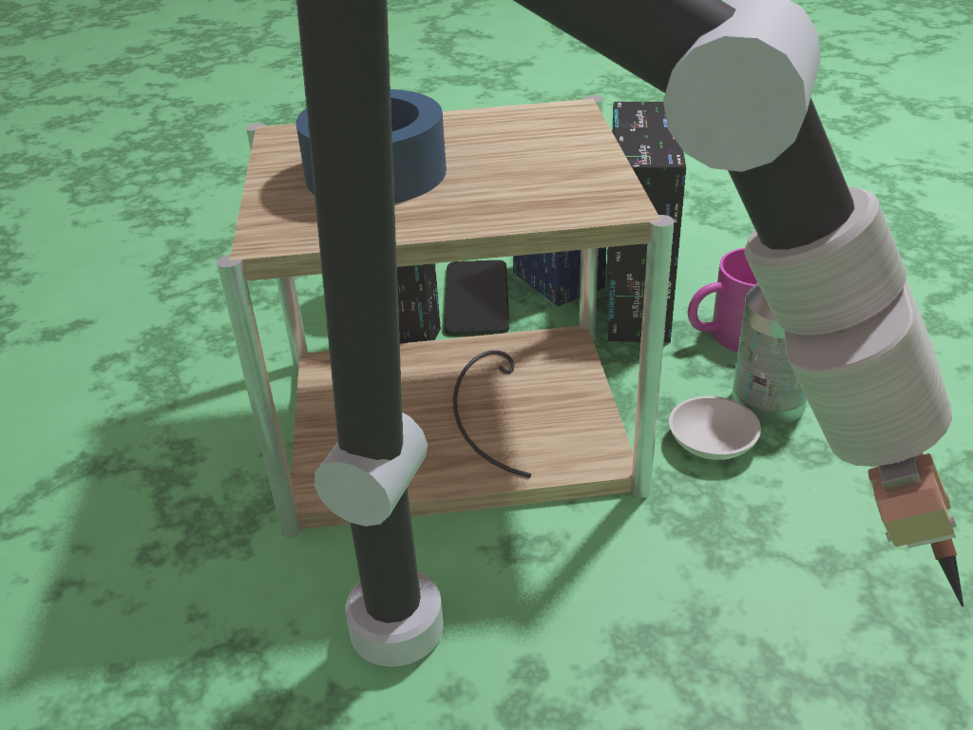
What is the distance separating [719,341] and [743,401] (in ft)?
0.384

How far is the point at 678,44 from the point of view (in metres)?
0.372

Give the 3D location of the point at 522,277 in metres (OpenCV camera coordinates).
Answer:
(0.042, -0.103, 1.122)

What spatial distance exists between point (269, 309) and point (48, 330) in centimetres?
24.7

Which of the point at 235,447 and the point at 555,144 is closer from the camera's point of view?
the point at 555,144

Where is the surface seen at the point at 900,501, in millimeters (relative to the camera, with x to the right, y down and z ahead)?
(177, 58, 410)

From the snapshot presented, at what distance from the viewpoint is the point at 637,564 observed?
770 mm

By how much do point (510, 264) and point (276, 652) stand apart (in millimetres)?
583

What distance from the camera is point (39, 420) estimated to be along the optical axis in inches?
37.40

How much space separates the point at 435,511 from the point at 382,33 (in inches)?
18.53

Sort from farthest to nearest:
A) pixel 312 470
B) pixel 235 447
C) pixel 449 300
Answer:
pixel 449 300
pixel 235 447
pixel 312 470

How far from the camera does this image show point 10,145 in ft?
4.950

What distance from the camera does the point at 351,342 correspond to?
0.540 m

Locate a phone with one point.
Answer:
(476, 297)

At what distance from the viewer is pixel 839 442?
426 millimetres

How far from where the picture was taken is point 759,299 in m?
0.846

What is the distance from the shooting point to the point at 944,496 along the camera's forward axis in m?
0.419

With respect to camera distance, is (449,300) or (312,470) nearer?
(312,470)
